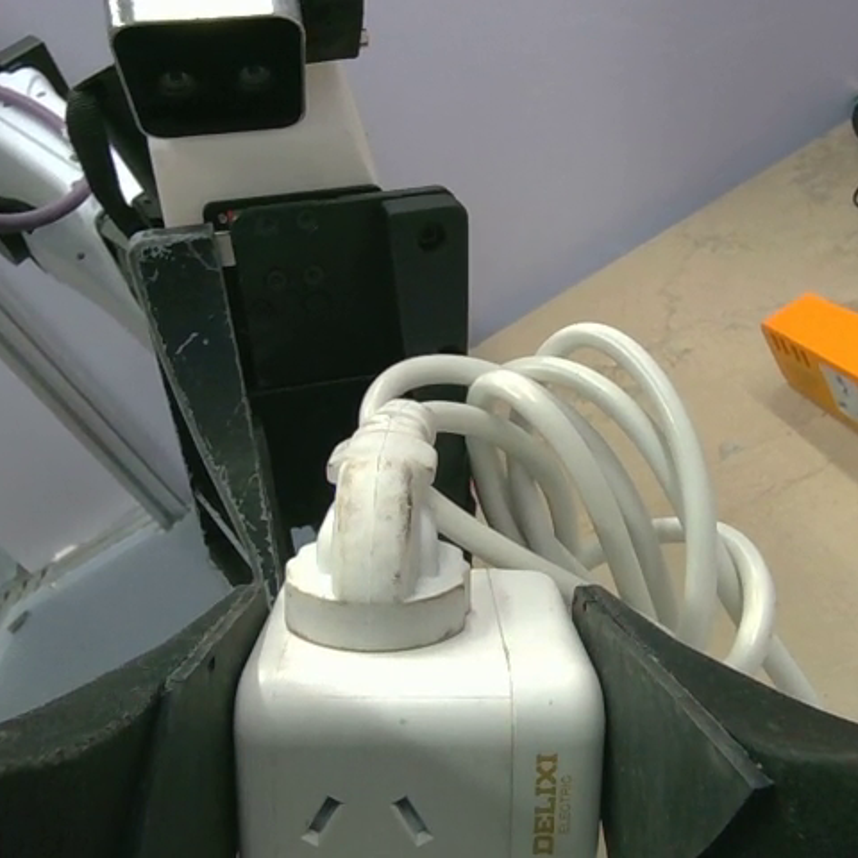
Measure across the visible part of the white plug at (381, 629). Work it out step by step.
Real span ≈ 5.1 cm
Edges: (265, 629), (572, 629)
Span in the image = 572 - 265 = 307 px
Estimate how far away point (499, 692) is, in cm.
11.6
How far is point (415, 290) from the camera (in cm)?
20.3
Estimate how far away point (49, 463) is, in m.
0.835
